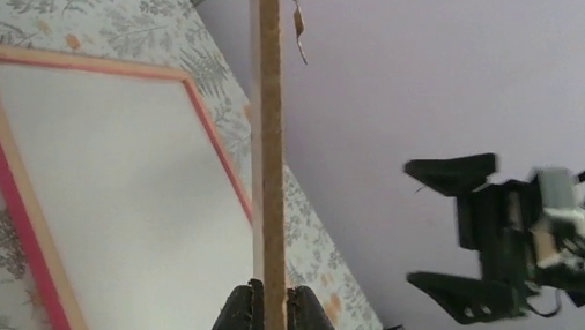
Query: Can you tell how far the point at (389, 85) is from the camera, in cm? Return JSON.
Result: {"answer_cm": 85.8}
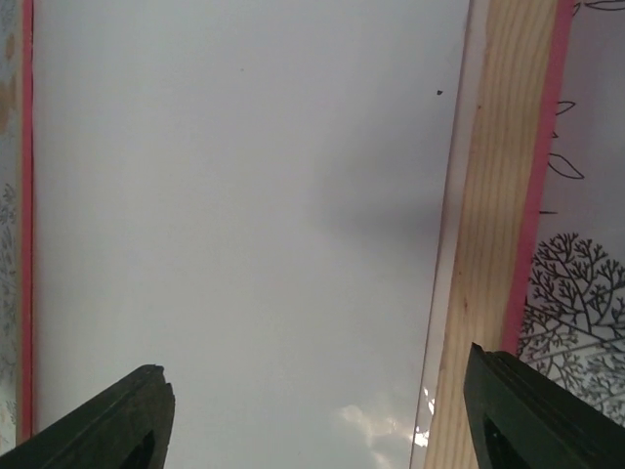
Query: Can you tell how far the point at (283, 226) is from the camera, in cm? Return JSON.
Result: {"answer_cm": 16.5}
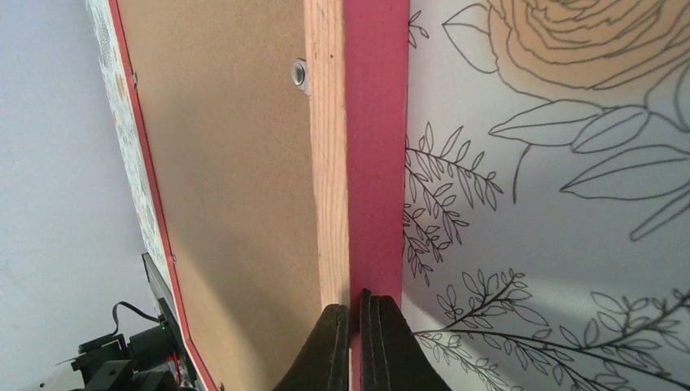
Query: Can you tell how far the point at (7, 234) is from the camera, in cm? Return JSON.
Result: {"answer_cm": 66.5}
